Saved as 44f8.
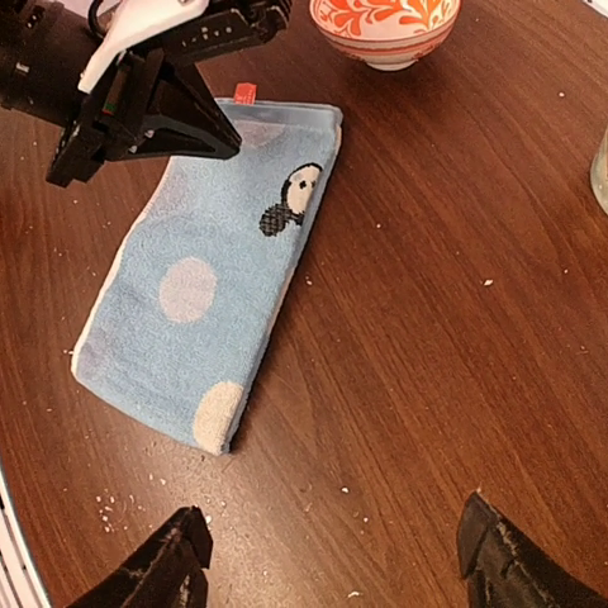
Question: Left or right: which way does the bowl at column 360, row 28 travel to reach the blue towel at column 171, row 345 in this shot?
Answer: Left

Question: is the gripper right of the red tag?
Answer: Yes

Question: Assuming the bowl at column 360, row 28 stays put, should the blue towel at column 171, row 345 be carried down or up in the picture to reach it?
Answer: Up

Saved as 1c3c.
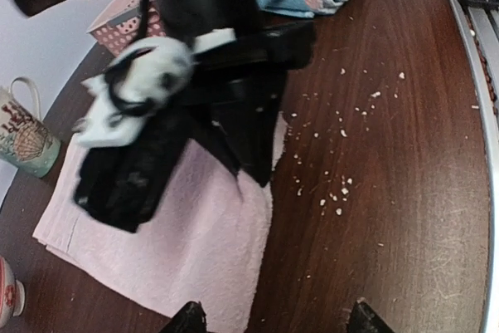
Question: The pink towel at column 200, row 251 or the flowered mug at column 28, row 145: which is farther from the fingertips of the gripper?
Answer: The flowered mug

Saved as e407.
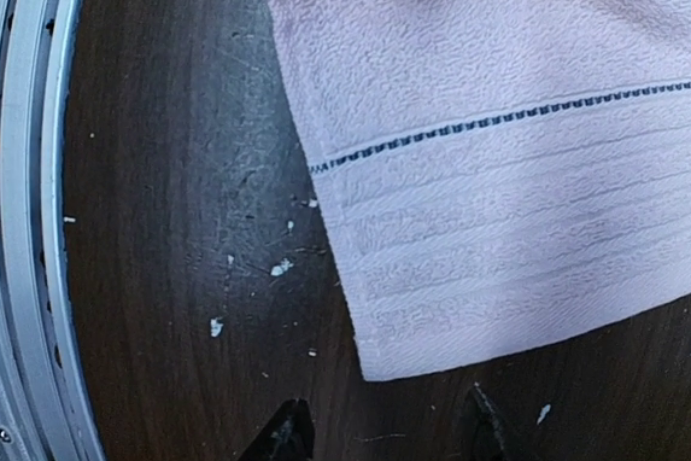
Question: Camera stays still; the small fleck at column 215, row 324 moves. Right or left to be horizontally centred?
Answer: Right

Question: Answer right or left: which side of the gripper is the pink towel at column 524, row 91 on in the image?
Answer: Right

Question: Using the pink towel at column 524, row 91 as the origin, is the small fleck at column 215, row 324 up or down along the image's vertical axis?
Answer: Down

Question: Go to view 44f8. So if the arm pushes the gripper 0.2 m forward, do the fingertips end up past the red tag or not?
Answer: No

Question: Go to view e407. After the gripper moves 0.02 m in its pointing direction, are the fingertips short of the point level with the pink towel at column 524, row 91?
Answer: Yes

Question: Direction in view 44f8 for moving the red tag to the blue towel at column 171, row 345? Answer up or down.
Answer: Down

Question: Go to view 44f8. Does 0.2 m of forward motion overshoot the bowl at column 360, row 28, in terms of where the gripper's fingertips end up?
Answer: No

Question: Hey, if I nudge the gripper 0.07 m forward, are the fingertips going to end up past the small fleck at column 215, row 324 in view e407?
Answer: Yes

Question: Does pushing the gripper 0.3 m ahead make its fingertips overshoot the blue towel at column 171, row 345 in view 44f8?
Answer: Yes

